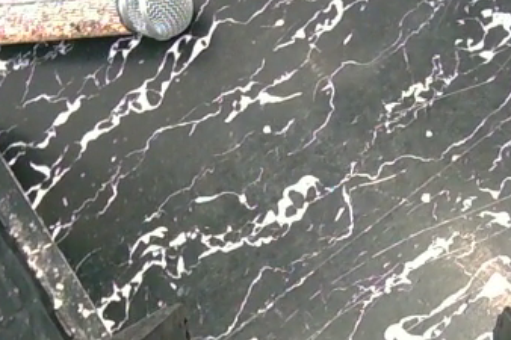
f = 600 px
Taking leftward in the camera view as positive, is the sideways position of the glitter-handled microphone minus that of the gripper positive or negative?
positive
Imagine wiping the image blank with a sideways stroke beginning at the right border. Does the glitter-handled microphone vanish ahead of the centre point?
no
